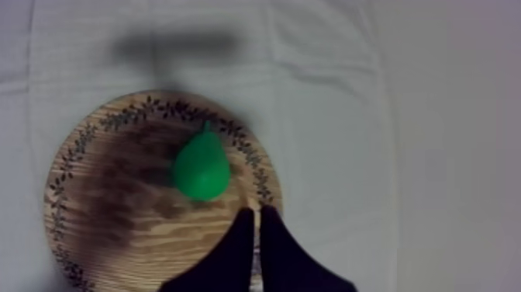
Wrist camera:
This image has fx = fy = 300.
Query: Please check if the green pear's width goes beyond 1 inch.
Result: yes
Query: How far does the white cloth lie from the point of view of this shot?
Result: roughly 16.5 inches
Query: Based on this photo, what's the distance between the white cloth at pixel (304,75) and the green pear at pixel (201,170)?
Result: roughly 8.1 inches
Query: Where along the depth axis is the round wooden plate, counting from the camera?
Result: roughly 12.6 inches
